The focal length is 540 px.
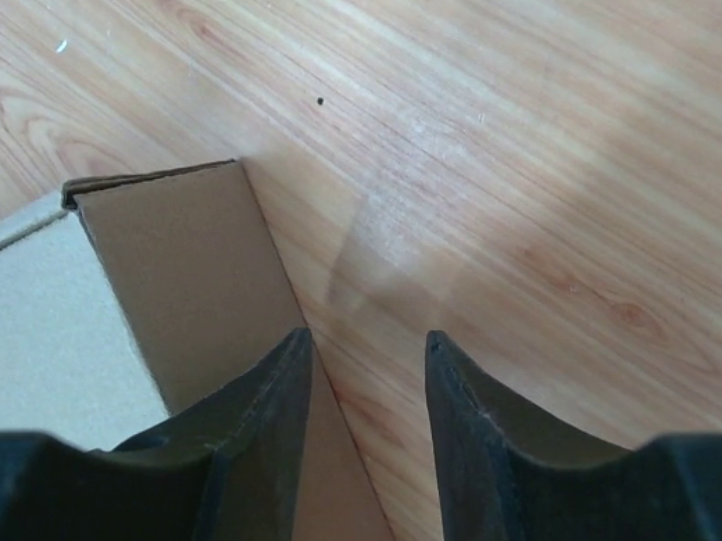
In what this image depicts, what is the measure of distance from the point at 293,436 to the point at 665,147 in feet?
0.34

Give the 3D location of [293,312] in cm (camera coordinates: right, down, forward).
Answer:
(-2.1, 1.3, 17.2)

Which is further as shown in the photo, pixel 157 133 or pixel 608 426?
pixel 157 133

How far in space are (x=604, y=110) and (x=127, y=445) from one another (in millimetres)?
117

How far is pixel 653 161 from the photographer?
0.394 ft

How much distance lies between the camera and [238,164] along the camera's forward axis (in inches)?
6.57

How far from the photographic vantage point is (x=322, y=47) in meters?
0.15

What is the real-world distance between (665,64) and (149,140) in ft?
0.51

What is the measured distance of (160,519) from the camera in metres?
0.05

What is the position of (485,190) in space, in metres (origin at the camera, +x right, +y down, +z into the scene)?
(0.032, -0.021, 0.139)

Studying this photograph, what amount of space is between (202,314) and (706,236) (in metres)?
0.12

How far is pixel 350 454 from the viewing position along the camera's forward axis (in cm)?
17.7

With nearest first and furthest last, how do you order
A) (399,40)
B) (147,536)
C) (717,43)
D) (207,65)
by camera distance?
(147,536), (717,43), (399,40), (207,65)

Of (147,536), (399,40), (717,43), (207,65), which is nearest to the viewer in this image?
(147,536)

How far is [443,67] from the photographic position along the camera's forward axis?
5.29 inches

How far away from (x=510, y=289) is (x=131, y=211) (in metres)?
0.10

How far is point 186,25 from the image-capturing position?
16.4 centimetres

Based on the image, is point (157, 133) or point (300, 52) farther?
point (157, 133)

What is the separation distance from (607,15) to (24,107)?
20.4cm

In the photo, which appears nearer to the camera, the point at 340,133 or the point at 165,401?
the point at 165,401

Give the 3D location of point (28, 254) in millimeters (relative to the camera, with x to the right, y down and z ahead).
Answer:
(-77, -4, 126)

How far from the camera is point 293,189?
0.538 feet

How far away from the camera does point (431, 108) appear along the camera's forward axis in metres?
0.14
